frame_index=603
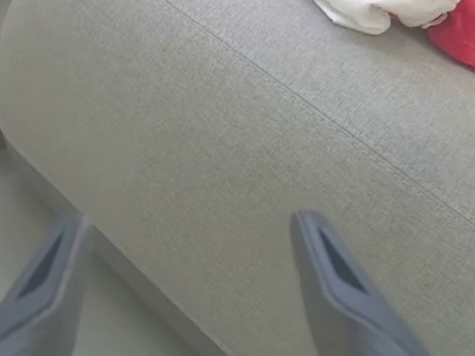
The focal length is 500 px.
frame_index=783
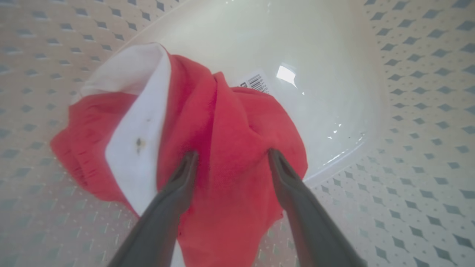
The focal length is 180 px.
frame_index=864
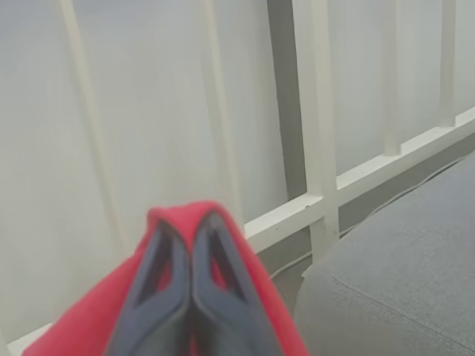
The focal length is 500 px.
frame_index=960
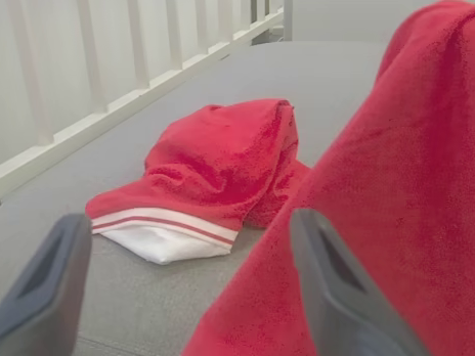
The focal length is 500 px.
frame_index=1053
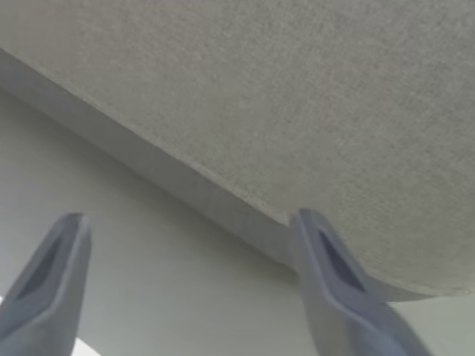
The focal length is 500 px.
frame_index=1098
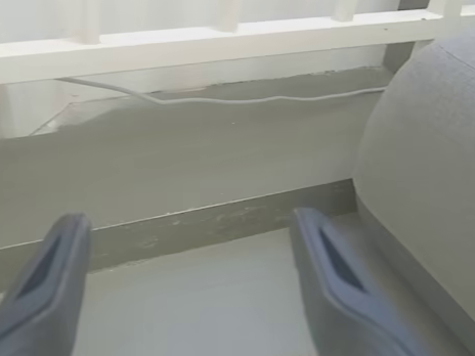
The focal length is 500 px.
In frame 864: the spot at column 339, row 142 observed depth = 114.7 centimeters
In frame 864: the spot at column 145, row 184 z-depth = 102.4 centimeters
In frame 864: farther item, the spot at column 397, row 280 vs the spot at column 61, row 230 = The spot at column 61, row 230
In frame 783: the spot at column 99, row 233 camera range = 14.7 centimeters
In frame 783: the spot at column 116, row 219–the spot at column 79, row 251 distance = 4.0 centimeters
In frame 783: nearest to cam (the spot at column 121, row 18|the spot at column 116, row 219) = The spot at column 121, row 18
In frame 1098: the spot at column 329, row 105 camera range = 102.1 centimeters
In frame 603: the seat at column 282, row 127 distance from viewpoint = 35.6 centimeters
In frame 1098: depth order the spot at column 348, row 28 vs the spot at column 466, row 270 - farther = The spot at column 348, row 28
